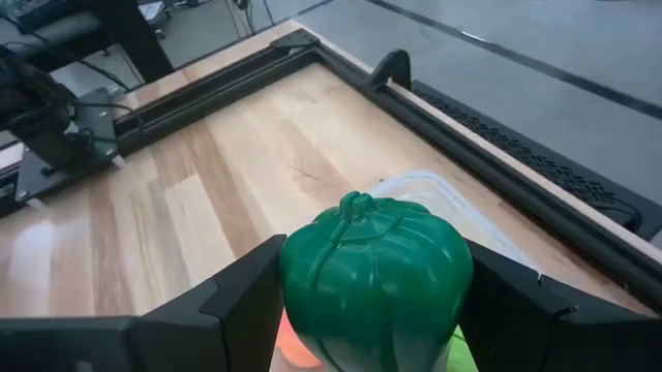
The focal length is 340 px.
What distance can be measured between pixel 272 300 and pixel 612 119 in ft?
6.21

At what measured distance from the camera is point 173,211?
14.43 inches

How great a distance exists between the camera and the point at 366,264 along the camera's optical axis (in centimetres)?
7.3

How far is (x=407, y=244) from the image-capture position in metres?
0.07

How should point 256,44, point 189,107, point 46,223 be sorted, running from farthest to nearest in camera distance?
point 256,44 → point 189,107 → point 46,223

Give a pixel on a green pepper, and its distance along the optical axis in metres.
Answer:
(374, 278), 0.071 metres

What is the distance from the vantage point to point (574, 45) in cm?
186.6

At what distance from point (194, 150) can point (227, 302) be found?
0.40 m

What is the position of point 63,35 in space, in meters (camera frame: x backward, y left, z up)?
(-0.687, 0.554, 0.314)

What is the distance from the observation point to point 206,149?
427mm

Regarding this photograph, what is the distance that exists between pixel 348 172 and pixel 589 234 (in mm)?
209

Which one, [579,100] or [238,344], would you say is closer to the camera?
[238,344]

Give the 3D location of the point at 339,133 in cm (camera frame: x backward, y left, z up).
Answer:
(-39.4, -1.0, 6.3)

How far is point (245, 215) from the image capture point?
0.34 meters

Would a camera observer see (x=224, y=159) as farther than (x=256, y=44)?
No

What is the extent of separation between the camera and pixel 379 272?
71mm

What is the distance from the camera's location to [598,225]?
241 mm

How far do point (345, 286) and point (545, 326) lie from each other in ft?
0.12
